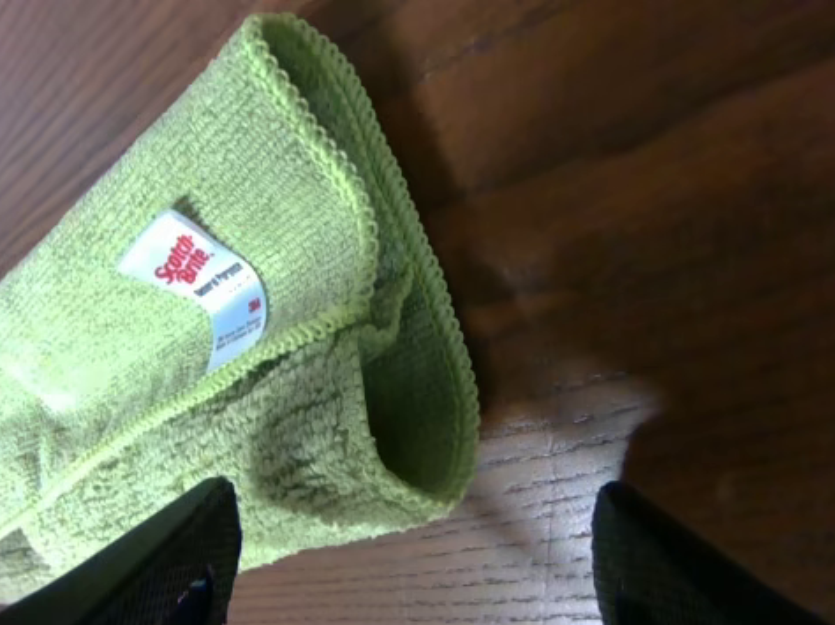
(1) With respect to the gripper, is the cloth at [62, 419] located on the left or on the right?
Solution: left
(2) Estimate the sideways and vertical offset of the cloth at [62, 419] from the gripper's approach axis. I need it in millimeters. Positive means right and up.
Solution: (-108, -31)
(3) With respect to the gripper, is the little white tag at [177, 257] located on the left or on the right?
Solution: left
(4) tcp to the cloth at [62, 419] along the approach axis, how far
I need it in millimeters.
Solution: 72
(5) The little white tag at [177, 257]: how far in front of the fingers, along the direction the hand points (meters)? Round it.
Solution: 0.04
